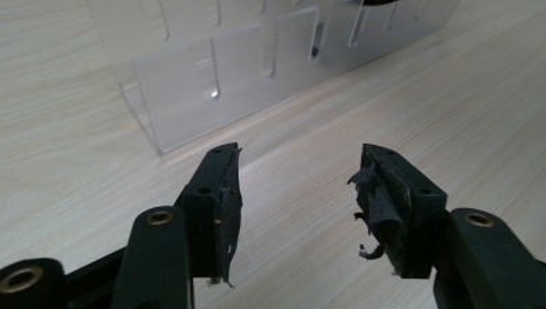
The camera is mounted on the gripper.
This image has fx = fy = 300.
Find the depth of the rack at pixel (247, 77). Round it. 17 cm
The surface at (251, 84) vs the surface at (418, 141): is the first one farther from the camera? no
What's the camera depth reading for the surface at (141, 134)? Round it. 19 cm
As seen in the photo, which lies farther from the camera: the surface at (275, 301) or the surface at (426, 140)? the surface at (426, 140)
